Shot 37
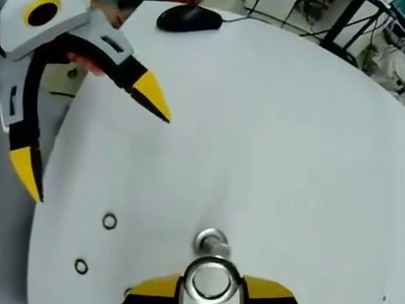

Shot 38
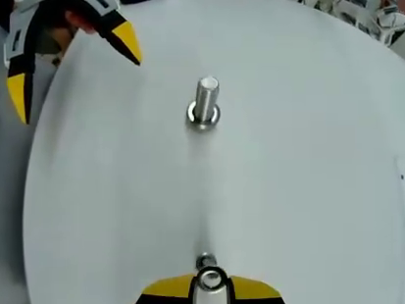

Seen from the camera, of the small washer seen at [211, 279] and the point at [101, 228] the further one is the point at [101, 228].
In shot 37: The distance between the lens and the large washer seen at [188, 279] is 11.1 centimeters.
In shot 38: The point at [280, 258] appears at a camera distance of 18.7 centimeters.
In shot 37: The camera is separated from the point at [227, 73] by 29.4 centimeters.
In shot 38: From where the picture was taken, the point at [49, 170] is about 20.0 centimeters away.
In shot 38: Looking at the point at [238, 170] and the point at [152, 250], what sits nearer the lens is the point at [152, 250].
